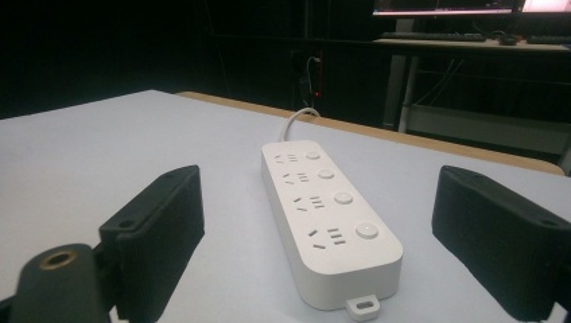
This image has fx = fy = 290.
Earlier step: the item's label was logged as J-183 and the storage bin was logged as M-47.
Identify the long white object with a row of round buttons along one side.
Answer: It is a power strip.
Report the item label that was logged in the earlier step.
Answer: J-183
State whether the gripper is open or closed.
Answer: The gripper is open.
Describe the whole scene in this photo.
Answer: A white power strip with four sets of sockets and round buttons lies on a pale tabletop, between two dark gripper fingers. Its cord runs toward the far edge of the table. The background is dark, with part of a lit monitor and a keyboard on another desk at the upper right.
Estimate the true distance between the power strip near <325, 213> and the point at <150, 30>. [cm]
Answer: 108.3 cm
